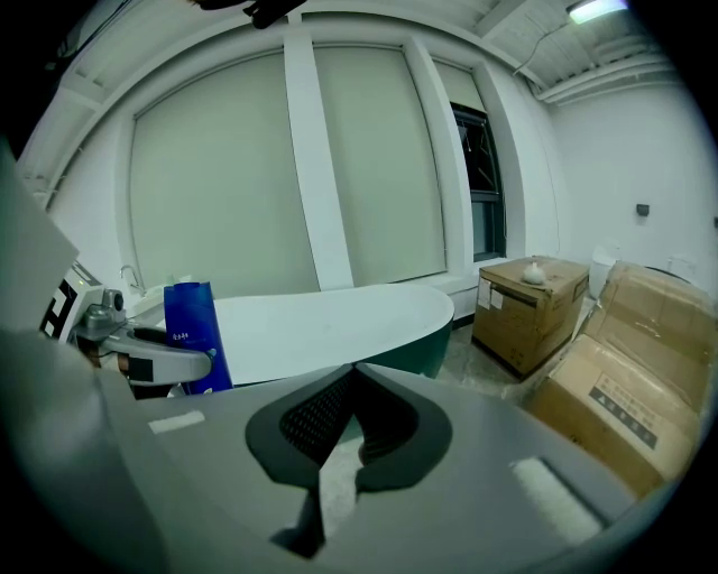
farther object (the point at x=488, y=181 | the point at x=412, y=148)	the point at x=488, y=181
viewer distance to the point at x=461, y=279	43.8 inches
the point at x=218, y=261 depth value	38.0 inches
